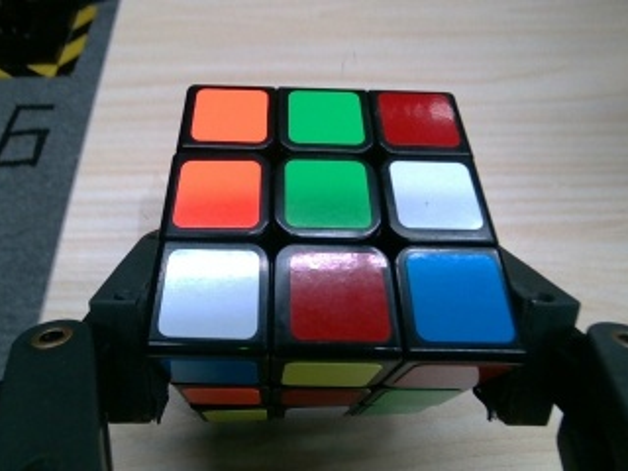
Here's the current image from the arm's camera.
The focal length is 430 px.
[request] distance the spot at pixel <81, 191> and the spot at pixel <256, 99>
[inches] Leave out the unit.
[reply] 3.9
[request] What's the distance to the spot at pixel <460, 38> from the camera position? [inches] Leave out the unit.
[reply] 8.5
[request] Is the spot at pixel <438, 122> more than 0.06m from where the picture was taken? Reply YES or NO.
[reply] YES
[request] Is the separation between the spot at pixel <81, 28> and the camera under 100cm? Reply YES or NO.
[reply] NO
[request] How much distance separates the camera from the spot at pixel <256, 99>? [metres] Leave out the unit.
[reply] 0.085
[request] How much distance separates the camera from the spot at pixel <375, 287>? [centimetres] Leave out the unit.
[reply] 6.7
